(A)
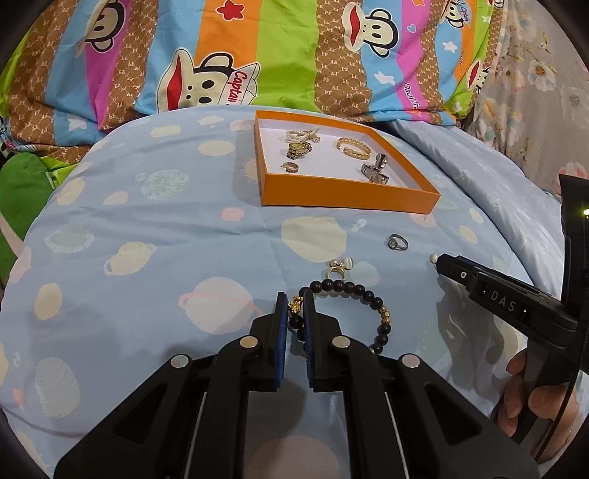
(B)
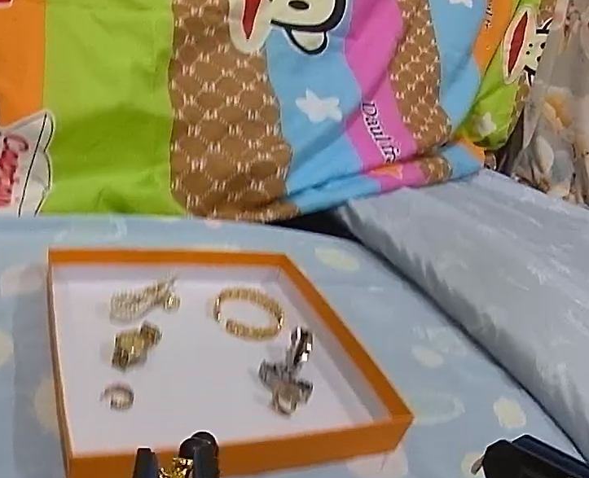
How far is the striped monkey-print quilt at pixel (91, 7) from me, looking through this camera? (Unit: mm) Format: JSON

{"estimate_mm": 499}

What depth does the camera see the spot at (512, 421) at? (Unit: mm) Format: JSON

{"estimate_mm": 375}

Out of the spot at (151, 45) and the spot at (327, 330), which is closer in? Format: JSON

{"estimate": "spot at (327, 330)"}

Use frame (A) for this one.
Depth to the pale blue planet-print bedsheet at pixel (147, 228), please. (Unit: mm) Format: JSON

{"estimate_mm": 157}

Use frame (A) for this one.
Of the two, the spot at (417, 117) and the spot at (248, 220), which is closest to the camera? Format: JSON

{"estimate": "spot at (248, 220)"}

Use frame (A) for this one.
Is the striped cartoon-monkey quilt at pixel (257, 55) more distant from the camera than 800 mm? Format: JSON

{"estimate": false}

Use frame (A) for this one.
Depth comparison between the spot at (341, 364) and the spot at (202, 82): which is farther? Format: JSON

{"estimate": "spot at (202, 82)"}

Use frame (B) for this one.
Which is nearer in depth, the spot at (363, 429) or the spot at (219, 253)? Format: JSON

{"estimate": "spot at (363, 429)"}

